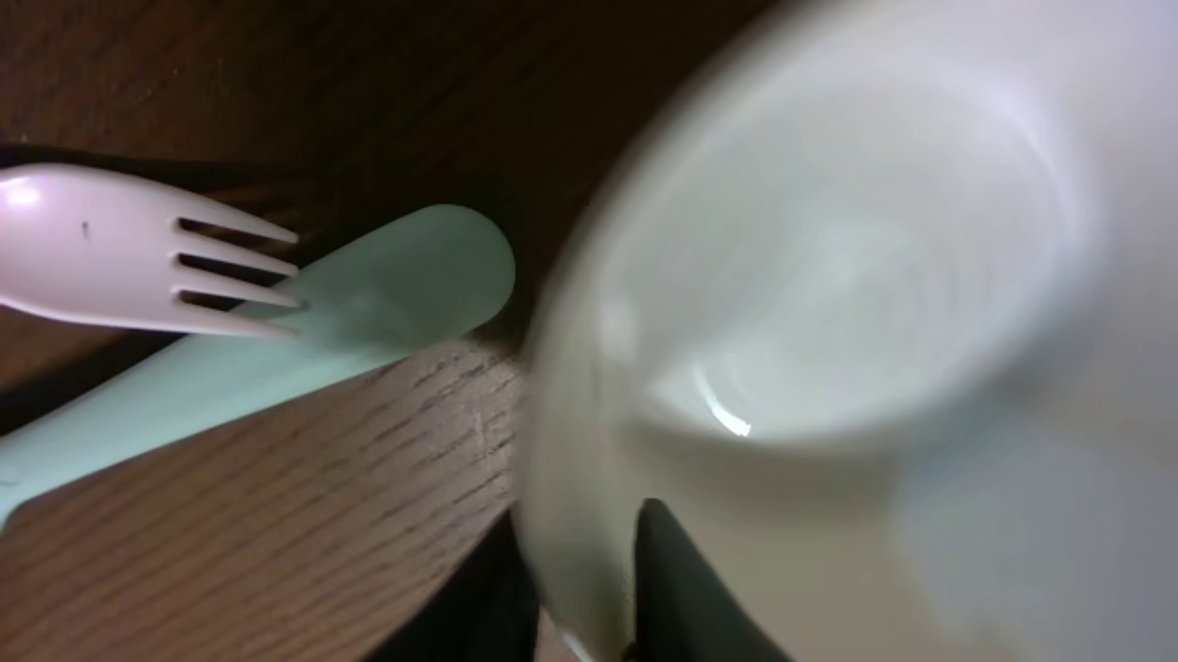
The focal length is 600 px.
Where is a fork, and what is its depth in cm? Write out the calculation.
Pixel: (96, 239)
Edge pixels: (140, 328), (154, 182)
Size in the image = sqrt((154 - 140)**2 + (328 - 182)**2) = 147 px
True size ~ 2.5 cm
Depth = focal length * true size / size in the image = 600 * 2.5 / 147 = 10.2 cm
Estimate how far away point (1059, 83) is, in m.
0.10
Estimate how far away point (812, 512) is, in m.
0.12
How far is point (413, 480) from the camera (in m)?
0.12
